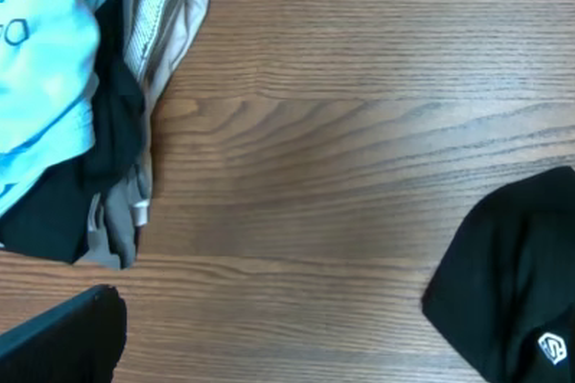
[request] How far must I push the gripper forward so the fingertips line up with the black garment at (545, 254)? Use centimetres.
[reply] 16.8 centimetres
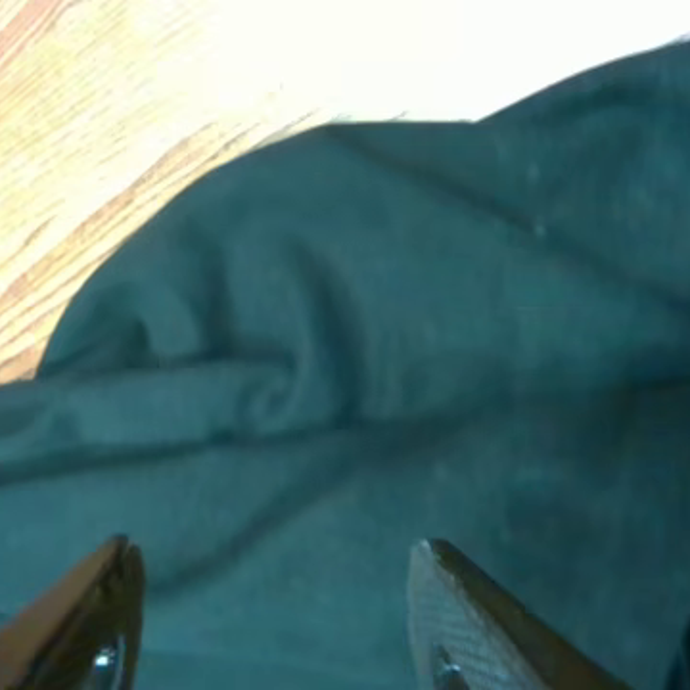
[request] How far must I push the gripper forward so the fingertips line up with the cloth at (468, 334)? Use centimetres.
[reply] 9.7 centimetres
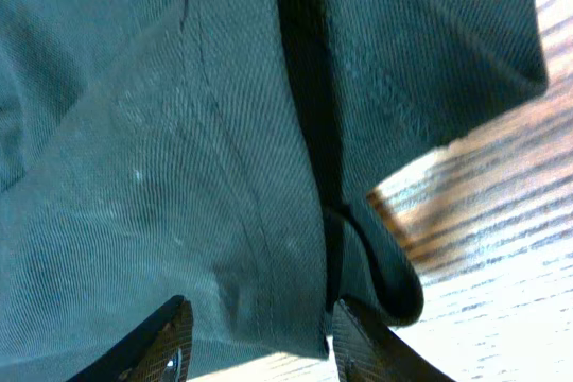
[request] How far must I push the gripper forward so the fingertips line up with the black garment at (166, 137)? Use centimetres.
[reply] 2.6 centimetres
